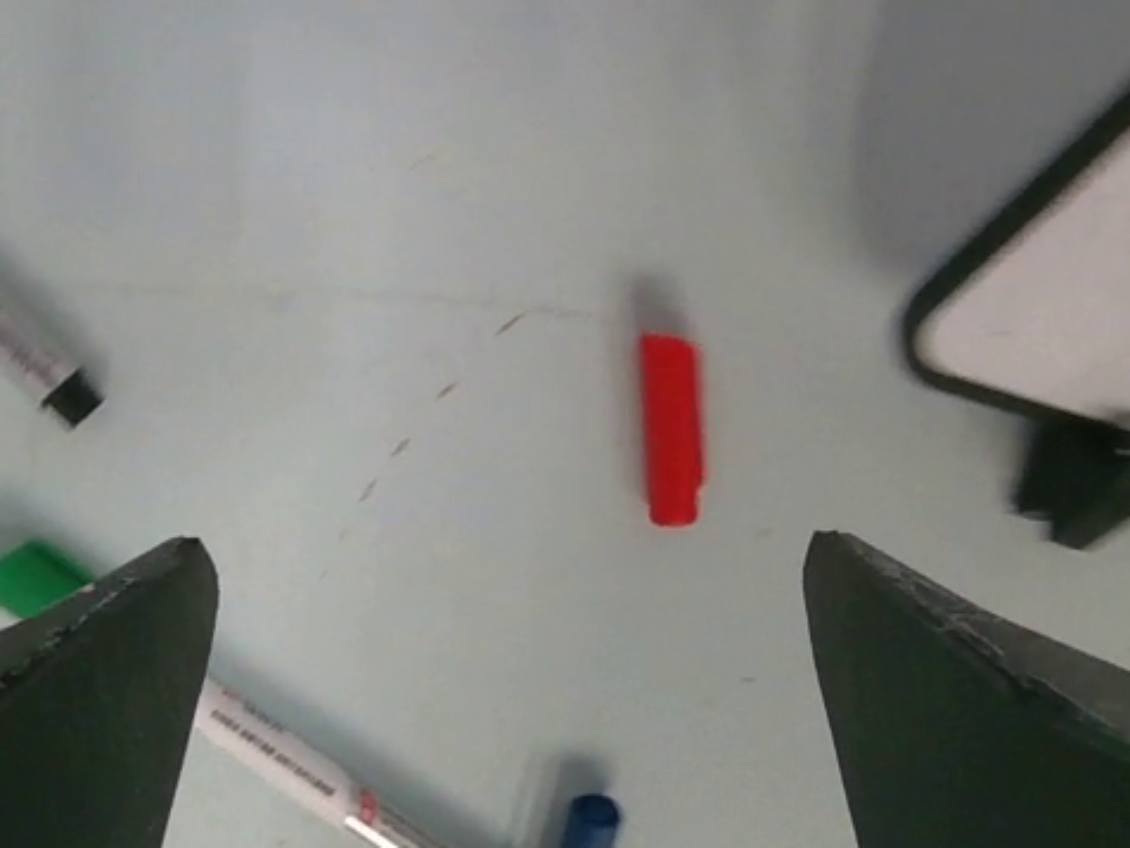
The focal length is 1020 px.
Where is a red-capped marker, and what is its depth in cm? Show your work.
Position in the image: (669, 358)
Edges: (668, 336), (678, 527)
Apparent span = sqrt((678 - 668)^2 + (527 - 336)^2) = 191 px
Actual span ≈ 4.2 cm
Depth = focal length * actual span / apparent span = 1020 * 4.2 / 191 = 22.4 cm
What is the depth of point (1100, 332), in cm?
20.3
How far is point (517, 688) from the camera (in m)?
0.226
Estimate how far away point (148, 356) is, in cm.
19.8
